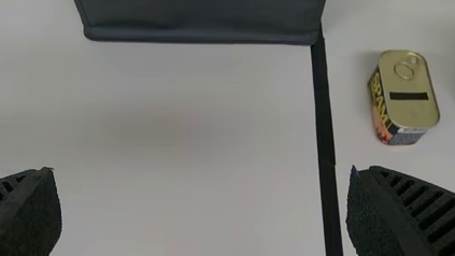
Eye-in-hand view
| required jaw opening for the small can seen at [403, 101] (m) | 0.065 |
